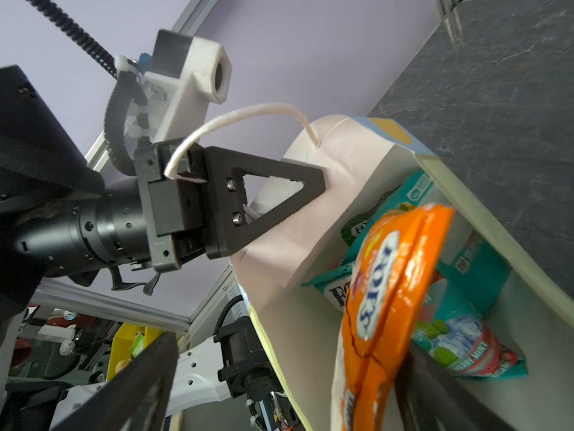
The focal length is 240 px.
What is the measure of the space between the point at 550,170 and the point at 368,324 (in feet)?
1.284

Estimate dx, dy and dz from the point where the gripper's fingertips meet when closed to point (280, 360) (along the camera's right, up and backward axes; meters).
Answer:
(-0.002, -0.036, -0.058)

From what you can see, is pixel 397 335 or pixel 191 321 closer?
pixel 397 335

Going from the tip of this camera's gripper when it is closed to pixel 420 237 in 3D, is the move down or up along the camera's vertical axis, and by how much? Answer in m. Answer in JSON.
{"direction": "up", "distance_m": 0.043}

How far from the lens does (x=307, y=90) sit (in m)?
0.526

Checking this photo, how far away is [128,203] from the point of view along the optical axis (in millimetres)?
147

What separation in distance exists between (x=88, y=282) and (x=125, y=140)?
0.367 ft

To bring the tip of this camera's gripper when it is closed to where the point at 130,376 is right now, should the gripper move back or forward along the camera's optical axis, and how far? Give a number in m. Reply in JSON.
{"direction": "back", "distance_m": 0.027}

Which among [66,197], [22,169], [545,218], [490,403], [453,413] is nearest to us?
[453,413]

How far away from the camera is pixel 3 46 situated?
320 mm

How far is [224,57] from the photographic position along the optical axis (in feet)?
0.538

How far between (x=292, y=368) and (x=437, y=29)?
70.7 cm

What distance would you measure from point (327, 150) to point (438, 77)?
473mm

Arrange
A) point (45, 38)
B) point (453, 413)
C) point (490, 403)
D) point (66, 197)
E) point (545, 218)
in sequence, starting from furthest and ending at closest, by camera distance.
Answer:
1. point (45, 38)
2. point (545, 218)
3. point (490, 403)
4. point (66, 197)
5. point (453, 413)

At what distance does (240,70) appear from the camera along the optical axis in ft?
1.499

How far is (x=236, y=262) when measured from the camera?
16.9cm

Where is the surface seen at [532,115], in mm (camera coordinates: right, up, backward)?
(349, 132, -349)

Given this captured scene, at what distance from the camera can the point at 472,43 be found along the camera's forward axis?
0.469 m

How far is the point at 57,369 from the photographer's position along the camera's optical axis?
1019 millimetres

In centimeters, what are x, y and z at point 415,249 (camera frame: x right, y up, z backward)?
(3.7, -0.9, -7.0)

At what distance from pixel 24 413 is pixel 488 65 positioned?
79.8 centimetres

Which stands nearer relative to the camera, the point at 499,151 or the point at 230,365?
the point at 230,365

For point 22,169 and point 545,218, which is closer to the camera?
point 22,169

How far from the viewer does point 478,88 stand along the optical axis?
1.377 ft

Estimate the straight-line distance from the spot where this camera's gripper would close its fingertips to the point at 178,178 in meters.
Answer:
0.090

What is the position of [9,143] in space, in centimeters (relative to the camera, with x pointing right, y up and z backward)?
(-13.6, 3.3, -11.4)
